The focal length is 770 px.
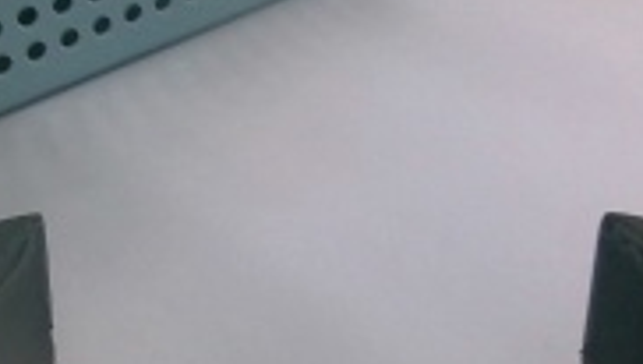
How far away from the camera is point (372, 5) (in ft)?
1.234

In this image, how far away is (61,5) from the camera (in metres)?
0.301

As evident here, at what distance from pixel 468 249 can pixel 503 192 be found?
0.031m

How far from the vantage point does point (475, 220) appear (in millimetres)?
266

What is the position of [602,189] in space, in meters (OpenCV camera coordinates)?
(0.097, 0.003, 0.278)

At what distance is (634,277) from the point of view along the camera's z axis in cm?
9.1

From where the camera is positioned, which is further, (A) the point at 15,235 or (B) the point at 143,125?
(B) the point at 143,125

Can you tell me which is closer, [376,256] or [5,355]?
[5,355]

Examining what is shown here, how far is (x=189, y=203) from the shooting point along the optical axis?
0.272 m

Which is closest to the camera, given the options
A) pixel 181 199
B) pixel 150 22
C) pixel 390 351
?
pixel 390 351

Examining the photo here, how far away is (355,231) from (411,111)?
0.236 ft

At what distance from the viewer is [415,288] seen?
0.799ft

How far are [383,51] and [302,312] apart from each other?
5.92 inches

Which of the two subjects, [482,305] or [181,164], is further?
[181,164]

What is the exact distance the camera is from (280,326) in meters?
0.231

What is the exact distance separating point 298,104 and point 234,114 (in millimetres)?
26

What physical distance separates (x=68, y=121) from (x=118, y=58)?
40 millimetres

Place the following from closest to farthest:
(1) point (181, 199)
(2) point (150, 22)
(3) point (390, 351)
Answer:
(3) point (390, 351) < (1) point (181, 199) < (2) point (150, 22)

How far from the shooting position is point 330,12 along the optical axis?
0.371 meters

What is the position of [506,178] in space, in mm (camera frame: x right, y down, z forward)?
(66, -1, 282)

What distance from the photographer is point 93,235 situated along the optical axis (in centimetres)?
26.1

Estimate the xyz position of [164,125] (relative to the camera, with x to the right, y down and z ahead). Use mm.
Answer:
(-64, -23, 306)

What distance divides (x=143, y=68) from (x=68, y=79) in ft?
0.109
